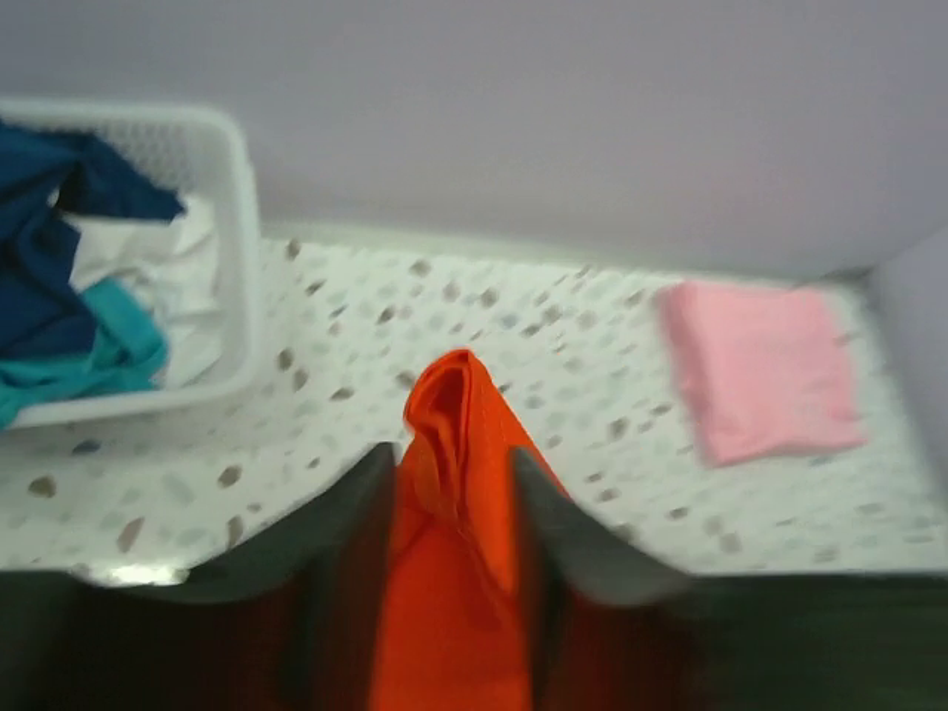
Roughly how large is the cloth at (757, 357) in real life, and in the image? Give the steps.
Physical size: about 19.4 cm
Endpoints: (744, 286), (776, 453)
Apparent size = sqrt((776 - 744)^2 + (453 - 286)^2) = 170 px
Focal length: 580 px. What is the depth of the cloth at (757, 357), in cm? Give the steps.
Distance = focal length * physical size / apparent size = 580 * 19.4 / 170 = 66.2 cm
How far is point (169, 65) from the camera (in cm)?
42.0
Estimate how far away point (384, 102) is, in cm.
46.6
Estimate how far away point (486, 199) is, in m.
0.590
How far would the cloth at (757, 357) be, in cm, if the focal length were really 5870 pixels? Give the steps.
Distance = focal length * physical size / apparent size = 5870 * 19.4 / 170 = 669.9 cm
